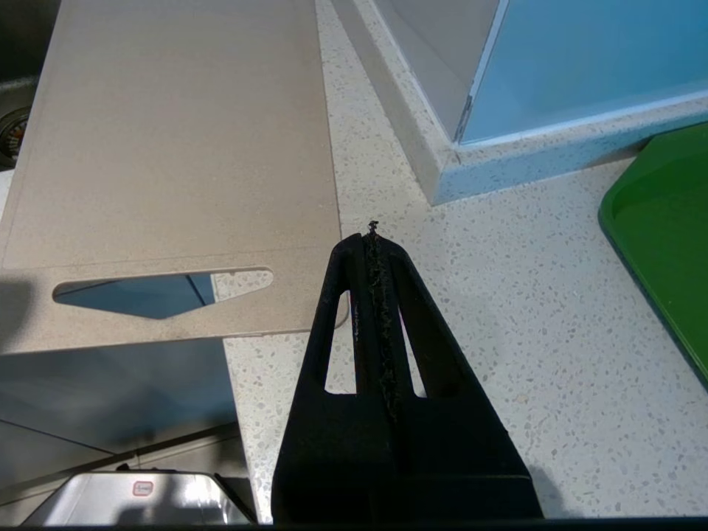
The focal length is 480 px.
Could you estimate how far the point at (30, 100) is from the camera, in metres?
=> 0.685
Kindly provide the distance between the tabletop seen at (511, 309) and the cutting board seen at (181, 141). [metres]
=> 0.289
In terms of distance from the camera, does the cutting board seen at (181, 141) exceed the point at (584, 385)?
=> Yes
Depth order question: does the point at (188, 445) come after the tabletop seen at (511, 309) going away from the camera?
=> Yes
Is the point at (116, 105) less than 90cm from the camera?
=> Yes
